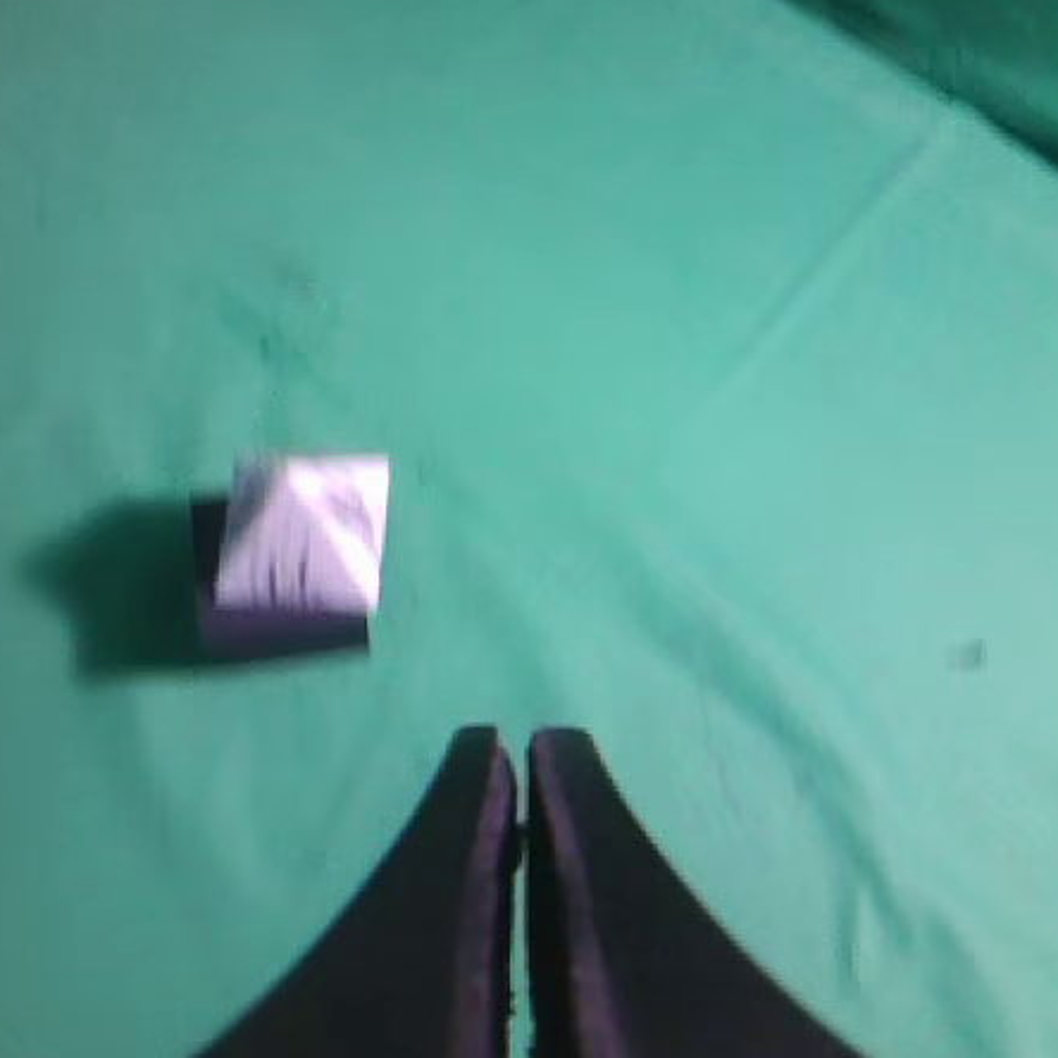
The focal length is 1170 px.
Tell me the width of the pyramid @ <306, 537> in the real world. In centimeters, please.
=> 5.6cm, roughly.
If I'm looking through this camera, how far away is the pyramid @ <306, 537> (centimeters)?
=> 41.6cm from the camera.
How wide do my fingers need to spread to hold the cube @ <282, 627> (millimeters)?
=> I'd say 69mm.
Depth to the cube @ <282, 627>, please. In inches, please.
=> The camera is 17.4in from the cube @ <282, 627>.
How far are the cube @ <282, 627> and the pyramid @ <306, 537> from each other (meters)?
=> 0.046m
